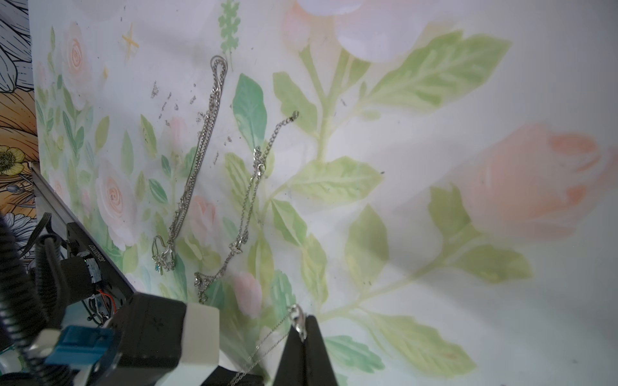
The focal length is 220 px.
pixel (x=350, y=164)/pixel (x=91, y=265) closer to camera ... Pixel (x=350, y=164).
estimated depth of pixel (x=159, y=303) ... 109 mm.
pixel (x=499, y=201) vs pixel (x=191, y=73) closest ... Pixel (x=499, y=201).
front-most of pixel (x=269, y=145), pixel (x=547, y=81) ... Pixel (x=547, y=81).
Euclidean pixel (x=191, y=73)–pixel (x=91, y=265) ... 325 mm.
